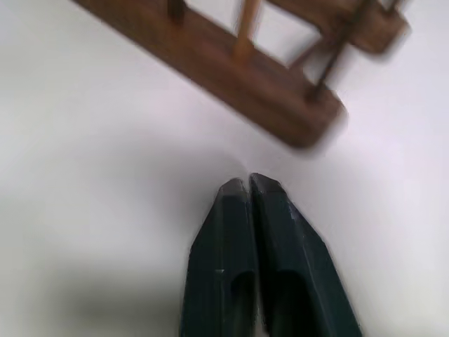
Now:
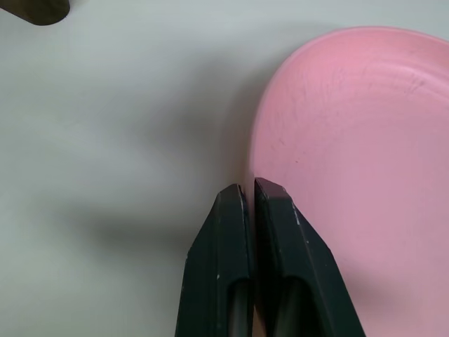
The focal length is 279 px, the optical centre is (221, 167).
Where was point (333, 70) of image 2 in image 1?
out of view
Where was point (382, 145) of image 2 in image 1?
out of view
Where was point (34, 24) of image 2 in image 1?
[276, 135]
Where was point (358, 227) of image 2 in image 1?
out of view
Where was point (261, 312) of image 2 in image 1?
on the gripper
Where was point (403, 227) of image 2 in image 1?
out of view
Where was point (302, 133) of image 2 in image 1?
out of view
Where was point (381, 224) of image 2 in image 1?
out of view
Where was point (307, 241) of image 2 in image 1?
on the gripper
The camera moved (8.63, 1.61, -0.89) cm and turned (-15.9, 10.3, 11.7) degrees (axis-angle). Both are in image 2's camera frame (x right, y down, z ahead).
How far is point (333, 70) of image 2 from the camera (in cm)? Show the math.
Same point in image 1: out of view, so can't triangulate
Estimated depth ≈ 14.0 cm
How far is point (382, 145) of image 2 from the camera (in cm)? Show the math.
Same point in image 1: out of view, so can't triangulate
Estimated depth ≈ 14.1 cm
